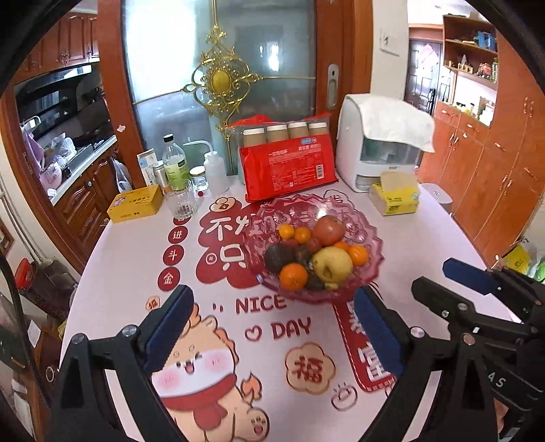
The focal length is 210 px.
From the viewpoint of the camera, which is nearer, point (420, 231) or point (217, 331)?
point (217, 331)

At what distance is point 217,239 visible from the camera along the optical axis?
48.5 cm

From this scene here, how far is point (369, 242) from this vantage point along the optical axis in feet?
1.290

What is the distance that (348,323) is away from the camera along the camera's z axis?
1.081 ft

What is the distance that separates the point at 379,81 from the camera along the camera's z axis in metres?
0.503

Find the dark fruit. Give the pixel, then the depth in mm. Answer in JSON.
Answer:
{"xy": [279, 257], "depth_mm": 353}

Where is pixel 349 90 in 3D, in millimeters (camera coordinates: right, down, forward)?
(254, -454, 534)

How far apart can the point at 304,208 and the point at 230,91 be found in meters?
0.427

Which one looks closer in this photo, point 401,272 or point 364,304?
point 364,304

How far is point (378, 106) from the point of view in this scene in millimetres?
424

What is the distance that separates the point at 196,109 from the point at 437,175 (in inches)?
87.64

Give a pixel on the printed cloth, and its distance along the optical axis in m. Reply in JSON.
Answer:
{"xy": [272, 306], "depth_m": 0.364}

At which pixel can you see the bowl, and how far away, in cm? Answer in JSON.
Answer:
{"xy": [369, 238], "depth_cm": 39.8}

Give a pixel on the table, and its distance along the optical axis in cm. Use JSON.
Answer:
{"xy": [129, 251], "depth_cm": 46.0}

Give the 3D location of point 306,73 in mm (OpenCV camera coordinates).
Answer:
(110, -494, 515)

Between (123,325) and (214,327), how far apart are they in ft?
0.675

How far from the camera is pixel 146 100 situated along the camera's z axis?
48.7cm

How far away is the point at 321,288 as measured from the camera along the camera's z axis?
1.104 feet

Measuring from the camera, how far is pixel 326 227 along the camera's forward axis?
0.416 m

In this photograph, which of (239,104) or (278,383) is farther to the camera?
(239,104)

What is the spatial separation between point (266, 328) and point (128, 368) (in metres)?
0.311
